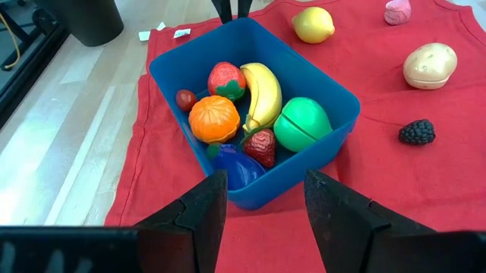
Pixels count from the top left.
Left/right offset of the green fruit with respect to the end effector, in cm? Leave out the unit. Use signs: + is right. 3.7
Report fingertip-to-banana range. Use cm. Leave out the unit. 16.2
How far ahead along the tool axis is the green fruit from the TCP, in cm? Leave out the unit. 10.2
